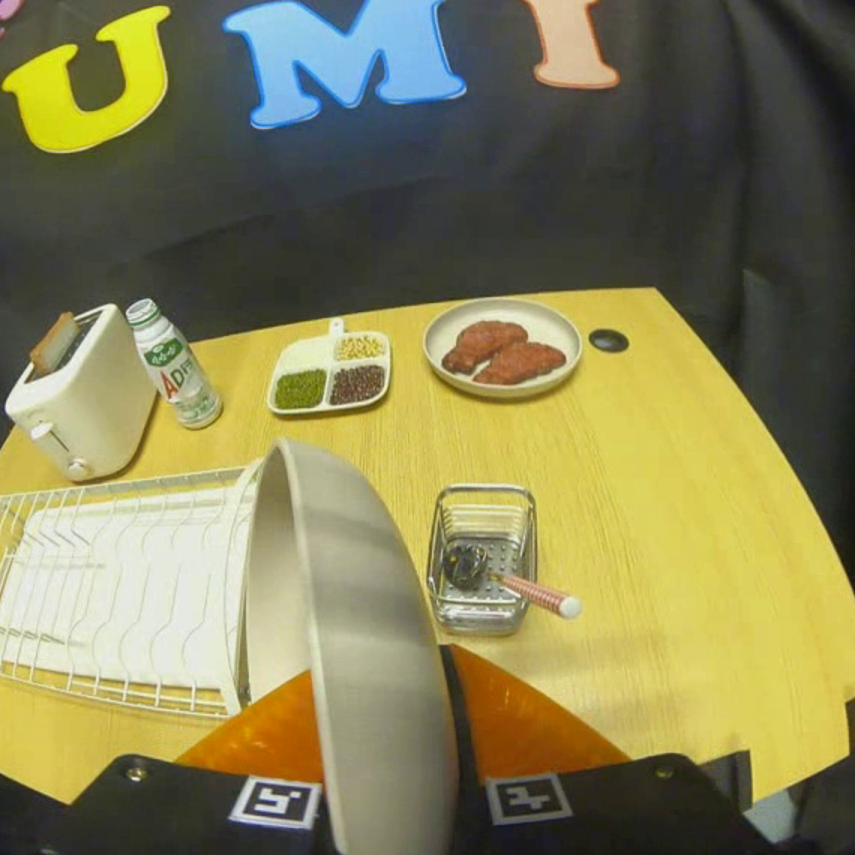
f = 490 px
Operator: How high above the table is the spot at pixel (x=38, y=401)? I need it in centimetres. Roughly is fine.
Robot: 18
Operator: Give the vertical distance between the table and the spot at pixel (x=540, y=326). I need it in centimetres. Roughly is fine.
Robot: 2
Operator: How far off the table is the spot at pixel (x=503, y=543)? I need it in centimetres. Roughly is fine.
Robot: 2
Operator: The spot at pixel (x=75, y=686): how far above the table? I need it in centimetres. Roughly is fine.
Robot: 0
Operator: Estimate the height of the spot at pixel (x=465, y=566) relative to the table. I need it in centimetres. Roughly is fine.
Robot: 2
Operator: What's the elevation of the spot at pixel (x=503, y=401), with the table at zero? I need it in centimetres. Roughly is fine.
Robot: 0
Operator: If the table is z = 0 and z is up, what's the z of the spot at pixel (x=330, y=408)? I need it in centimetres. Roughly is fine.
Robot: 2
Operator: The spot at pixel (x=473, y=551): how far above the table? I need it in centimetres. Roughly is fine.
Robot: 2
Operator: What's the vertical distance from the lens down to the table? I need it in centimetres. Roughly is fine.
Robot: 40
